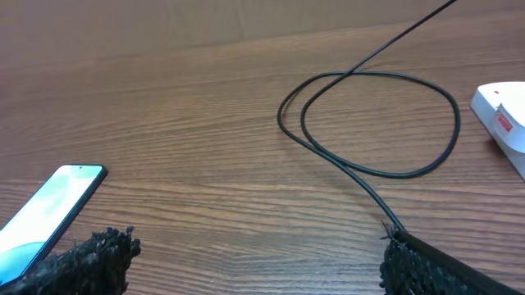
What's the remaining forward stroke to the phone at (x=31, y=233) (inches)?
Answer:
Roughly 5.5 in.
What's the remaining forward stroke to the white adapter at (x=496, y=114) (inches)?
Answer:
Roughly 6.1 in.
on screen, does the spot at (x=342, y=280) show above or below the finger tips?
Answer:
Below.
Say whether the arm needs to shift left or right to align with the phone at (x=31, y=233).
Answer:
Left.
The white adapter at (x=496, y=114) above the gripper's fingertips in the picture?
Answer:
Yes.
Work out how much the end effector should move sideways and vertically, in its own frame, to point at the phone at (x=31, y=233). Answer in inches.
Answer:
Left: 9.5 in and down: 5.0 in.
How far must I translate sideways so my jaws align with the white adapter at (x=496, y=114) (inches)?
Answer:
Right: 8.3 in.
